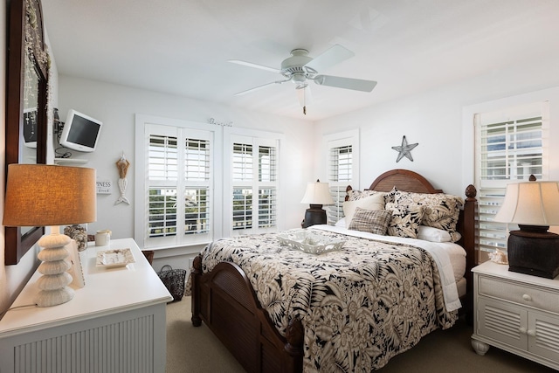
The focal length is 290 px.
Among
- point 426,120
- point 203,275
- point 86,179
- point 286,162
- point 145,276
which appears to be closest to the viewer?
point 86,179

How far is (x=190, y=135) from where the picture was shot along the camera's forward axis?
152 inches

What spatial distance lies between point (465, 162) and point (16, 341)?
368 centimetres

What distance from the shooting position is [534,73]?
2.63 m

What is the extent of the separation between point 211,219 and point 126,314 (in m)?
2.75

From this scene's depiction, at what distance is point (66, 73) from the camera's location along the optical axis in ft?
10.0

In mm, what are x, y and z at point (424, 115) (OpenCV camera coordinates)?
(1754, -853, 3471)

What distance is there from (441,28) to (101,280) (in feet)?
9.17

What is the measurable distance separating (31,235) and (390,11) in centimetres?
251

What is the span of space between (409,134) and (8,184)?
3.76m

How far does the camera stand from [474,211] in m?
2.92

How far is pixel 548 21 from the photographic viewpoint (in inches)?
79.4

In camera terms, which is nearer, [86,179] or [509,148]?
[86,179]

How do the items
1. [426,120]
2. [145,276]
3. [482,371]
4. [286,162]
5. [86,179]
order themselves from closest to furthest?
[86,179] → [145,276] → [482,371] → [426,120] → [286,162]

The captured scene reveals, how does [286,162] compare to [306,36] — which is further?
[286,162]

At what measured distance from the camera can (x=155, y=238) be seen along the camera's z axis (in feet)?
11.9

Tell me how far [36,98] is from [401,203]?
10.6 ft

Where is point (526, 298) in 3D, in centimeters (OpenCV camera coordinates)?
(177, 80, 206)

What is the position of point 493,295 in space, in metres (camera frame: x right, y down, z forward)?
(1.67, 0.85, 2.25)

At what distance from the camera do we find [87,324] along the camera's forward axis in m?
1.21

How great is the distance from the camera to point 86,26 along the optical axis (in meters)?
2.14

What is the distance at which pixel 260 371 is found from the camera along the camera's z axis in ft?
5.90

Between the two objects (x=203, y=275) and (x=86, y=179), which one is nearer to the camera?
(x=86, y=179)
